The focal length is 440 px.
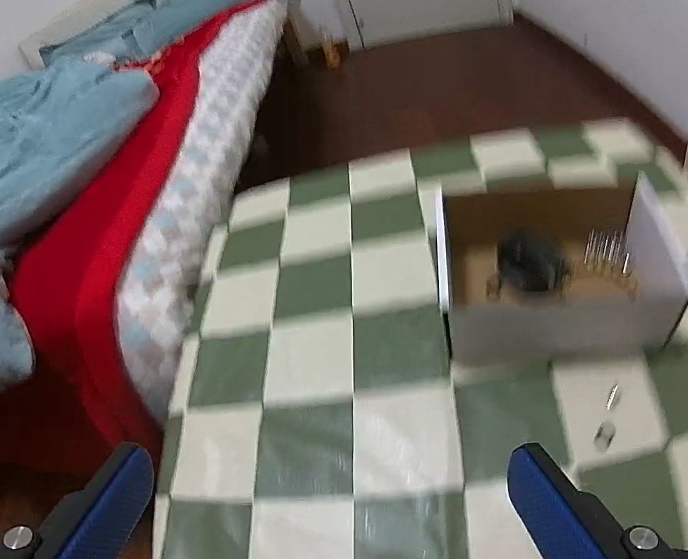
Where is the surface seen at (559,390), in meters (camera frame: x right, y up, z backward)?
(0.154, -0.076, -0.274)

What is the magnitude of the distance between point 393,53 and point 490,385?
205.4 cm

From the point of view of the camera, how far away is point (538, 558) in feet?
0.668

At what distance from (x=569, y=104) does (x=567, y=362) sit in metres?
1.389

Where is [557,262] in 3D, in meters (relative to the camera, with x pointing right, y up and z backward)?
(0.152, 0.015, -0.282)

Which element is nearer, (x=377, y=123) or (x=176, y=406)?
(x=176, y=406)

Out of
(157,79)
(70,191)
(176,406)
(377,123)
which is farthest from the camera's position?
(377,123)

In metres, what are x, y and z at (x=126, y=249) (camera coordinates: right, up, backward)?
(-0.263, 0.041, -0.479)

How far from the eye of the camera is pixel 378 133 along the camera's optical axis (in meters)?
1.437

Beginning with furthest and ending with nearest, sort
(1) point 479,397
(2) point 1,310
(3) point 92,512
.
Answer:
(2) point 1,310, (1) point 479,397, (3) point 92,512

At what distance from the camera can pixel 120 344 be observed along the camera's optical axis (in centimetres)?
42.2

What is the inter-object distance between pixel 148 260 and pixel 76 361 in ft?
0.488

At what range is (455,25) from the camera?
6.637ft

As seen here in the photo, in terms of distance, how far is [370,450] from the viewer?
28.5 centimetres

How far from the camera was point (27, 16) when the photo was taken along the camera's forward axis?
1647 mm

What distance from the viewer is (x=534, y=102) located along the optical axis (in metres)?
1.349

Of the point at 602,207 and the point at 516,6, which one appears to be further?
the point at 516,6

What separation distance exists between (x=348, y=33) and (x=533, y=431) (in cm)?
229.9

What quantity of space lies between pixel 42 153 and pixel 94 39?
5.612ft

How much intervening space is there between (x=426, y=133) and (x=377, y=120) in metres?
0.225

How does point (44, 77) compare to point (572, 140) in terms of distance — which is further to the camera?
point (44, 77)

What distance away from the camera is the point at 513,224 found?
13.81 inches

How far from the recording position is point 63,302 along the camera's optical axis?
1.409 feet
